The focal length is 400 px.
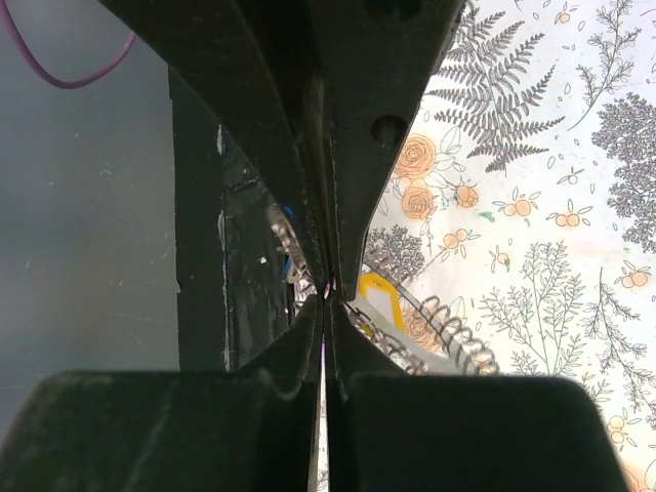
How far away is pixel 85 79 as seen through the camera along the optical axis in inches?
17.53

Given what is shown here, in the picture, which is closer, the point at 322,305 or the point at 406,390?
the point at 406,390

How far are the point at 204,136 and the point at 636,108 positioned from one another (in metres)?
0.37

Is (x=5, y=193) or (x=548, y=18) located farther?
(x=5, y=193)

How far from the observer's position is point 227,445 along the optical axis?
3.2cm

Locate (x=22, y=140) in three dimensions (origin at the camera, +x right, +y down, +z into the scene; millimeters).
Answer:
(-374, -134, 486)

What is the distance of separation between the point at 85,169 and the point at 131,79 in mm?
114

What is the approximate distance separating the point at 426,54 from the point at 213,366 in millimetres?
370

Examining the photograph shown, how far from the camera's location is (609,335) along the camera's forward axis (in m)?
0.29

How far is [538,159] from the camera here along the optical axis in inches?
12.45

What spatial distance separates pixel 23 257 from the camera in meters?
0.47

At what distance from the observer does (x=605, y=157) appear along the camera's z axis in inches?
11.92

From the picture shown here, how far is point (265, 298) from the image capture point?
1.230 feet

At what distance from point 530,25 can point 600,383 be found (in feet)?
0.94

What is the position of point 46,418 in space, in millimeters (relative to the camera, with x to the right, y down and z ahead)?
(-22, 13, 31)

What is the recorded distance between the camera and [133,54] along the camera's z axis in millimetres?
444

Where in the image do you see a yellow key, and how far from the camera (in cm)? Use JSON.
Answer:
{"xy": [381, 295], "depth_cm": 34.2}

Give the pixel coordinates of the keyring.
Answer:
[441,330]

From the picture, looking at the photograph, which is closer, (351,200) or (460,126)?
(351,200)
